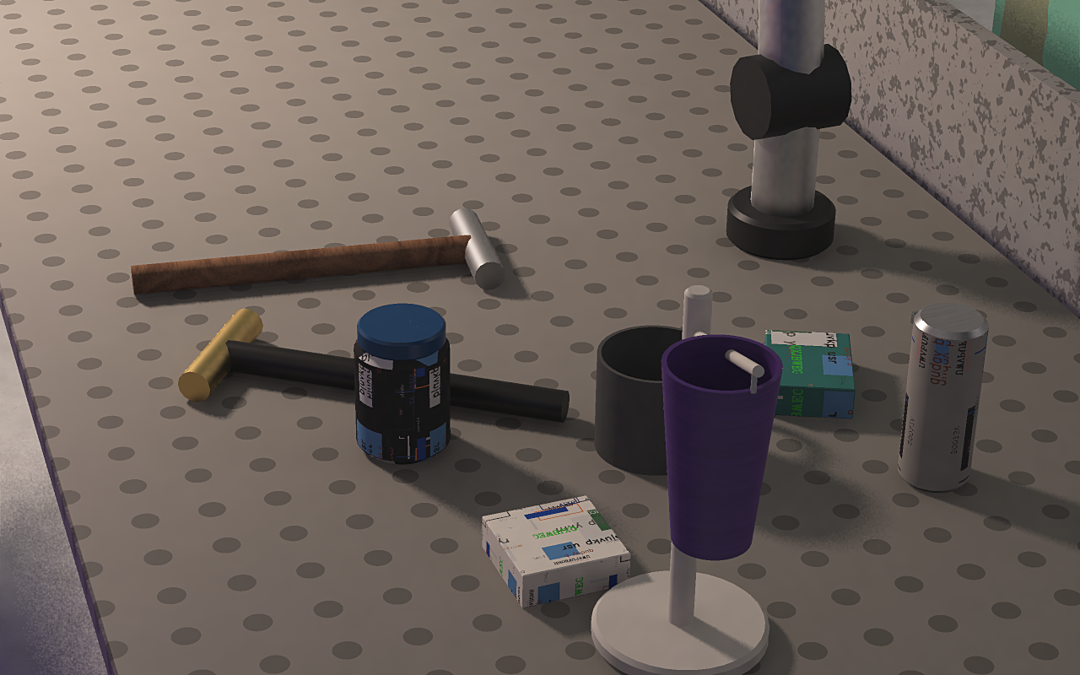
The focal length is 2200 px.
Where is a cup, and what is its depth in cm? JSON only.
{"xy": [716, 441], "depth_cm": 120.2}
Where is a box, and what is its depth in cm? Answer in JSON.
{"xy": [814, 374], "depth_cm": 171.5}
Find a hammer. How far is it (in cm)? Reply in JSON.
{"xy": [333, 261], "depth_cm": 189.3}
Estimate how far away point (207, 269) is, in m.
1.870
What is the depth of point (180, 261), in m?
1.872
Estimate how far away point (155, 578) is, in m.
1.506
